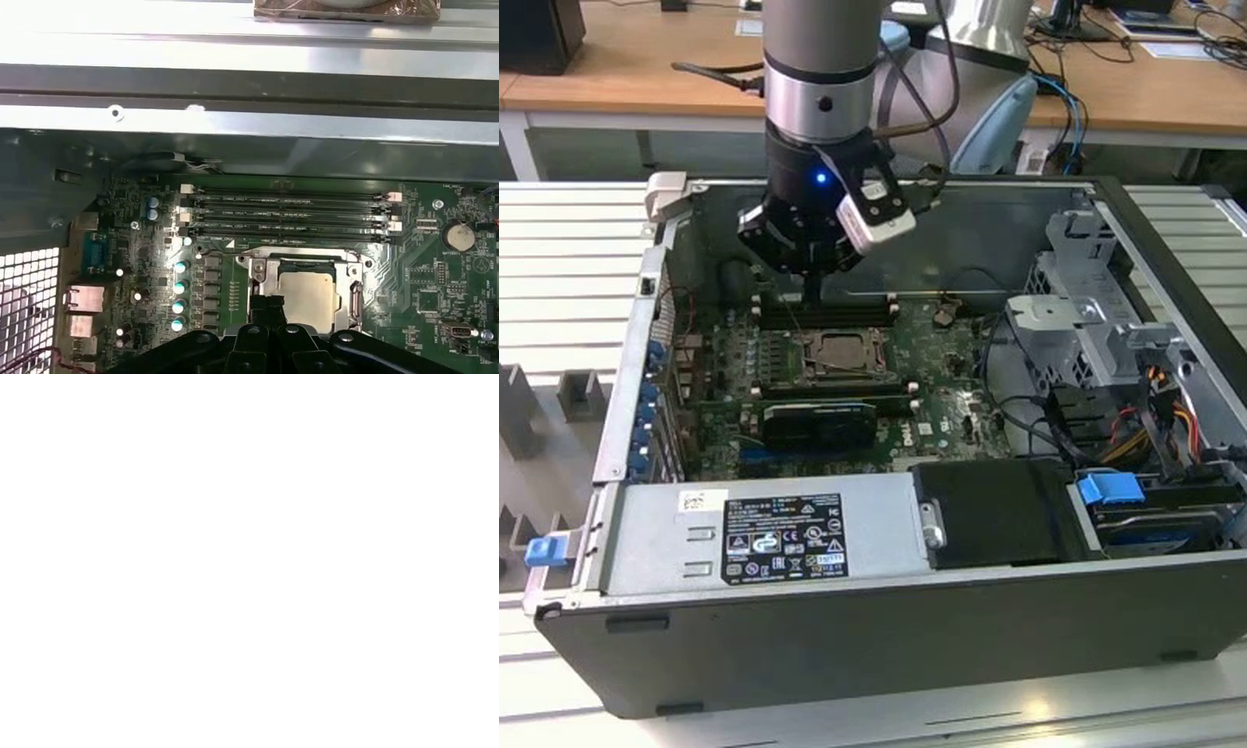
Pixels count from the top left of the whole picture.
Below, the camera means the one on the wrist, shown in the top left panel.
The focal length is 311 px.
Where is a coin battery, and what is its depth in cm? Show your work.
Location: (459, 236)
Opposite edges: (446, 224), (471, 248)
Span in pixels = √((471 − 446)² + (248 − 224)²) = 35 px
Actual span ≈ 2.4 cm
Depth = focal length × actual span ÷ span in pixels = 311 × 2.4 ÷ 35 = 21.3 cm
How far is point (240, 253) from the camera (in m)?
0.229
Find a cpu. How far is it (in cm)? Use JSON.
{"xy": [308, 296], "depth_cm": 22.0}
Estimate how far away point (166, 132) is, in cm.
8.8
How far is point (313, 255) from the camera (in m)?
0.229
